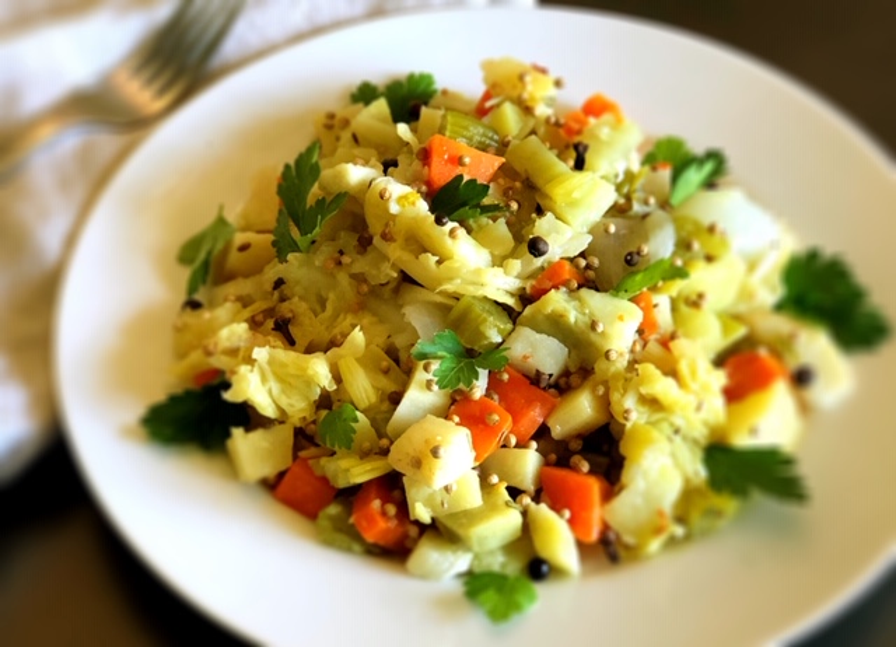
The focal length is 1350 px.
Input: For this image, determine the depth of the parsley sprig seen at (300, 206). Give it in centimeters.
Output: 33.0 centimeters.
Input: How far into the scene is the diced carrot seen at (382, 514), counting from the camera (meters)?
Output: 0.315 meters.
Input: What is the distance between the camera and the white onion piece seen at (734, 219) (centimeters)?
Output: 34.8 centimeters.
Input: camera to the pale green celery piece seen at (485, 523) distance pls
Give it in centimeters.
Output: 30.9 centimeters.
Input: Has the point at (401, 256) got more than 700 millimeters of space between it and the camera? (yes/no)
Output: No.
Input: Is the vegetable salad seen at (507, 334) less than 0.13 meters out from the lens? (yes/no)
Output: No.
